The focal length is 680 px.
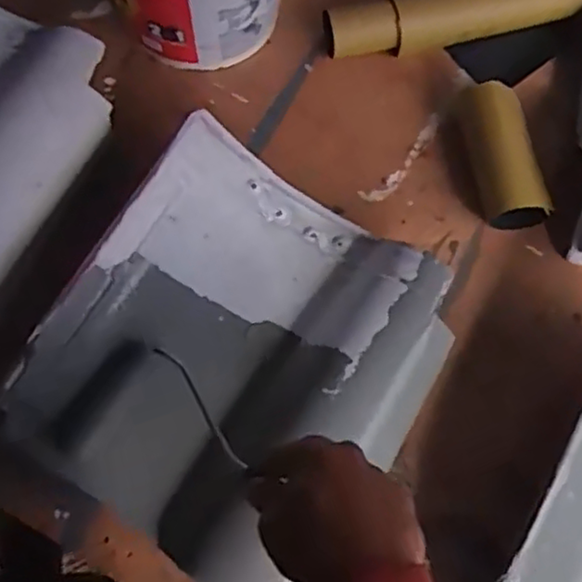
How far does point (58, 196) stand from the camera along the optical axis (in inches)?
25.58

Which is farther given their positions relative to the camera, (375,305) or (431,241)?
(431,241)

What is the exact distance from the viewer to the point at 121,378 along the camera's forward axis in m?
0.582

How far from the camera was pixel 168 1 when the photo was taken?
587 millimetres

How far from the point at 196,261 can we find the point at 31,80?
0.249 m

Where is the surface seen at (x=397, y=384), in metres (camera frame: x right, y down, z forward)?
(0.089, 0.077, 0.578)

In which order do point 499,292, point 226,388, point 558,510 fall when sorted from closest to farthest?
point 558,510 → point 226,388 → point 499,292

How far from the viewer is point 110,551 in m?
0.588

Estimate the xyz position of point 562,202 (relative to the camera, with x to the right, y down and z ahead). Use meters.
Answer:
(0.267, -0.088, 0.662)

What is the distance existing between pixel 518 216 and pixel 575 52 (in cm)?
19.9

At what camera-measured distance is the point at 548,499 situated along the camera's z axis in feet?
1.750

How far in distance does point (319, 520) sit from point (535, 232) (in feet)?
1.314

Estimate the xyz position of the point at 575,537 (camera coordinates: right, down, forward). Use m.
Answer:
(0.219, 0.188, 0.536)

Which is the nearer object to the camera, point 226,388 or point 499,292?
point 226,388

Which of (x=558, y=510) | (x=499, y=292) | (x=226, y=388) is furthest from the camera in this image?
(x=499, y=292)

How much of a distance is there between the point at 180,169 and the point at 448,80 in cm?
30.2

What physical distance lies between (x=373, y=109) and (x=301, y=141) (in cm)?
8.1

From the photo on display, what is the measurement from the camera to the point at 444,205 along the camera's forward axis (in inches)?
26.64

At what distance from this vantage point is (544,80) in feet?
2.298

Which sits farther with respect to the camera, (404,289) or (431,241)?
(431,241)

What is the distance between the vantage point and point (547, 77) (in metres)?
0.701

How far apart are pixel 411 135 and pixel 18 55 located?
40.5 cm

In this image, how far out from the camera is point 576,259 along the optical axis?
65.4 cm
